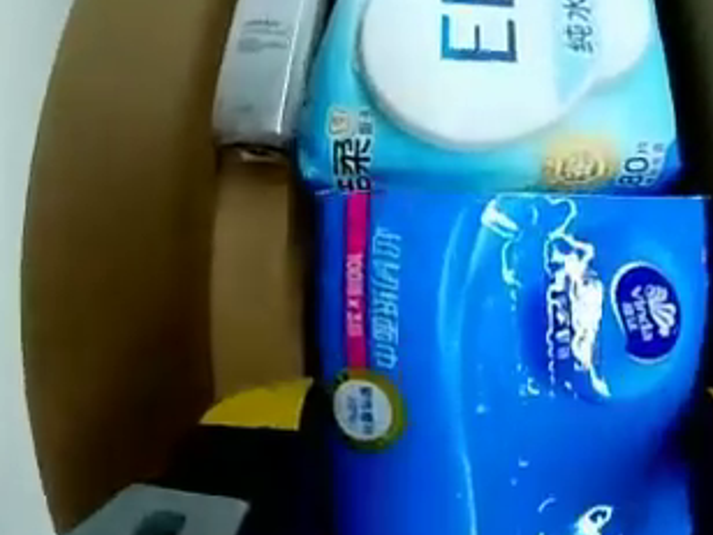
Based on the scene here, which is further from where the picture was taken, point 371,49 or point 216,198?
point 216,198

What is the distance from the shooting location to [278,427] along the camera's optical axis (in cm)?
9.7

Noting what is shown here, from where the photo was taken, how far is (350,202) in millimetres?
105

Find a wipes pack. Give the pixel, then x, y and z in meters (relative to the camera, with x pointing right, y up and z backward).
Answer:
(489,3), at (0.029, 0.061, -0.098)

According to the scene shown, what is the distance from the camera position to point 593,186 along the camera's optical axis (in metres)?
0.107

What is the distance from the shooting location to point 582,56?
9.6 cm

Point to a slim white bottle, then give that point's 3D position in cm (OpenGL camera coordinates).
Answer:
(276, 12), at (-2.9, 7.6, -13.5)

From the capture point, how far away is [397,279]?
0.101 m

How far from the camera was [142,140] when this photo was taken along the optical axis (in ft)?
0.379

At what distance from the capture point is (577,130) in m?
0.100

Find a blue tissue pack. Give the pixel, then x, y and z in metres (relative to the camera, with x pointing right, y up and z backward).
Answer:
(512, 418), at (0.031, -0.033, -0.096)

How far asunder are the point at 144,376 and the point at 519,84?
12.1cm

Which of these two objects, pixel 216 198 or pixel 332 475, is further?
pixel 216 198

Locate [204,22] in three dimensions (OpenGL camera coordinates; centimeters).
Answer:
(-5.2, 7.2, -13.3)

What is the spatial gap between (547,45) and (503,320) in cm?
6.4

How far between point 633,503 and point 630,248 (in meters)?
0.062

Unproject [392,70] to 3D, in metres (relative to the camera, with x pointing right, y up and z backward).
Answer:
(0.007, 0.043, -0.101)

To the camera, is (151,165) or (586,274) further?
(151,165)

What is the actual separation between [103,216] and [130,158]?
0.057ft

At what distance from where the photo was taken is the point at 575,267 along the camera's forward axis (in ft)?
0.315

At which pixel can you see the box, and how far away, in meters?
(153, 207), 0.125 meters
